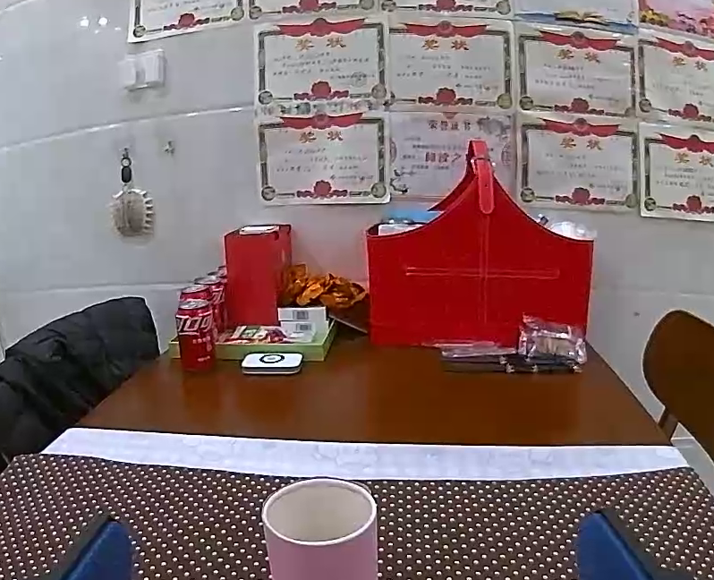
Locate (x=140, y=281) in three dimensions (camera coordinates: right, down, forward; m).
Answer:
(-0.515, -0.030, 1.249)

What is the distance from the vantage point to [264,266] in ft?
3.487

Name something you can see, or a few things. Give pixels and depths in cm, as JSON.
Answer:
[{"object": "pink cup", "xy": [321, 575], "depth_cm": 33.1}, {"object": "brown dotted tablecloth", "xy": [485, 570], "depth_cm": 42.6}, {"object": "wooden table", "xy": [378, 405], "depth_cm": 76.6}, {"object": "red basket", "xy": [480, 275], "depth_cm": 95.4}, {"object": "black jacket", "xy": [55, 382], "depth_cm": 78.6}]

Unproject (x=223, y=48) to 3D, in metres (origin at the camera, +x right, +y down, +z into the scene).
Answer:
(-0.286, -0.532, 1.102)

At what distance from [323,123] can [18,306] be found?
94.8 cm

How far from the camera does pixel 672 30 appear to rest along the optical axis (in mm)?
976

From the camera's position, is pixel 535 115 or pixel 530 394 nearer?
pixel 530 394

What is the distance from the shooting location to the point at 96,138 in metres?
1.178

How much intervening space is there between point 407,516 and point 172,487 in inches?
10.28

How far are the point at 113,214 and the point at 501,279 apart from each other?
0.887m

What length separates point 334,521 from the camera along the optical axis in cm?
39.0

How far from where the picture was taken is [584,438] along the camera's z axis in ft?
2.135

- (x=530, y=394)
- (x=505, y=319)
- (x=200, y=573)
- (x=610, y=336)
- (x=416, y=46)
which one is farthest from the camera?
(x=610, y=336)

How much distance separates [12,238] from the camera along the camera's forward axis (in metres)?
1.263

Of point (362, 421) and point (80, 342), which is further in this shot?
point (80, 342)

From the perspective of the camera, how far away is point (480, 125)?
1086mm

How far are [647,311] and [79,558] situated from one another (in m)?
1.264

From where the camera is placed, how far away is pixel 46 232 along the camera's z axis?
124.7 centimetres
